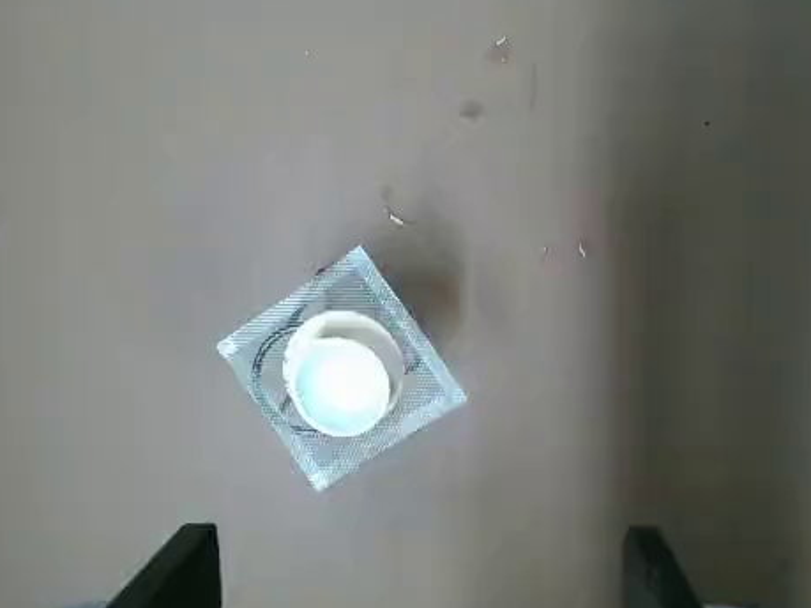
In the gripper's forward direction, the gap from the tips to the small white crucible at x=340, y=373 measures 29.0 centimeters.
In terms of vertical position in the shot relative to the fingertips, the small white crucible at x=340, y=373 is further up.
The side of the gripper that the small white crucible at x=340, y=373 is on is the left.
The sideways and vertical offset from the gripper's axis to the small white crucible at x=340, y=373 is 7.7 centimeters to the left and 2.6 centimeters down.
